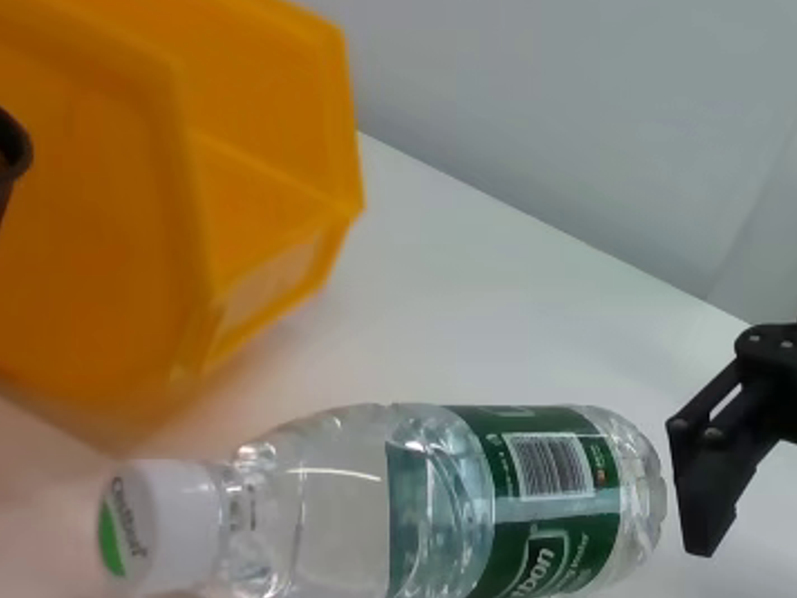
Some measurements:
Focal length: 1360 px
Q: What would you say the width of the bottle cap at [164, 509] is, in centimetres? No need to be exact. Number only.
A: 3
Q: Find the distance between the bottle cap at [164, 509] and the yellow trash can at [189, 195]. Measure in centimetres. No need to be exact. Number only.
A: 10
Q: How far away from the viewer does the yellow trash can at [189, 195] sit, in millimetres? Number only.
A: 391
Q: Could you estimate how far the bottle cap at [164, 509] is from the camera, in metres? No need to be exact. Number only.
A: 0.33
